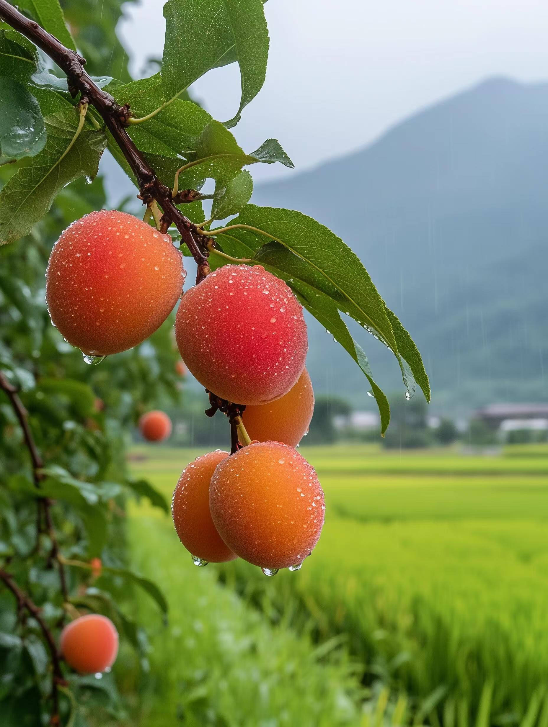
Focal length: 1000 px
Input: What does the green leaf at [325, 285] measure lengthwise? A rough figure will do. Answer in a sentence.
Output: The length of the green leaf at [325, 285] is about 10 centimeters.
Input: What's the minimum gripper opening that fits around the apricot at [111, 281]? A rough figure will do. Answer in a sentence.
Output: The physical width of the apricot at [111, 281] comes out to 5 centimeters.
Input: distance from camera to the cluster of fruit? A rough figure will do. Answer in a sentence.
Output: The range from the camera to the cluster of fruit is 34 centimeters.
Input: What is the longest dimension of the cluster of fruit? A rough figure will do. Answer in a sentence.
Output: The overall length of the cluster of fruit works out to 14 centimeters.
